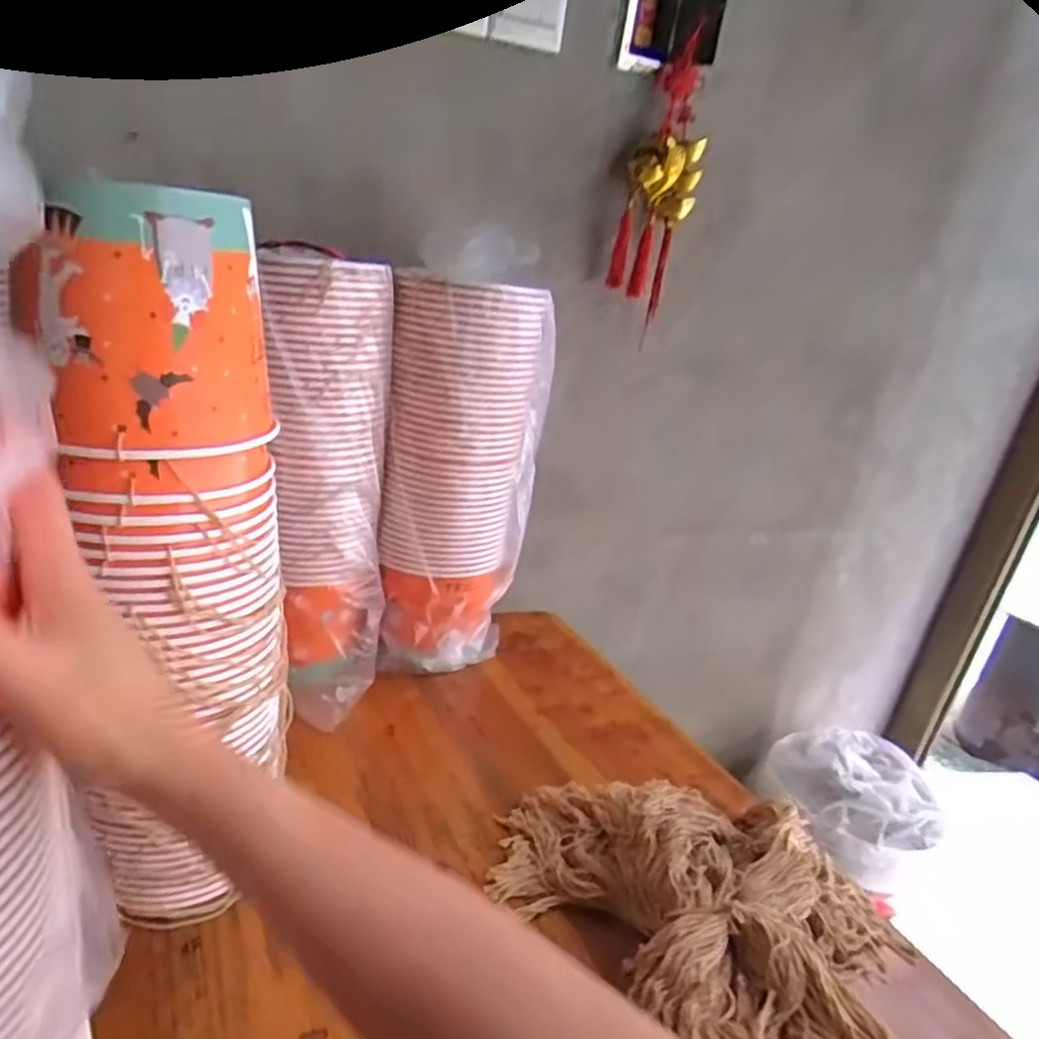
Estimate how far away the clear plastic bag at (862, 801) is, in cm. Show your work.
Edge pixels: (782, 738), (919, 869)
Actual size ≈ 33.3 cm
Size in the image = √((919 - 782)² + (869 - 738)²) = 190 px
Focal length ≈ 710 px
Depth = focal length · actual size / size in the image = 710 · 33.3 / 190 = 124.4 cm
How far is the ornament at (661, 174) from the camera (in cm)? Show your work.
Edge pixels: (702, 22), (628, 298)
Actual size ≈ 34.8 cm
Size in the image = √((702 - 628)² + (298 - 22)²) = 286 px
Depth = focal length · actual size / size in the image = 710 · 34.8 / 286 = 86.4 cm
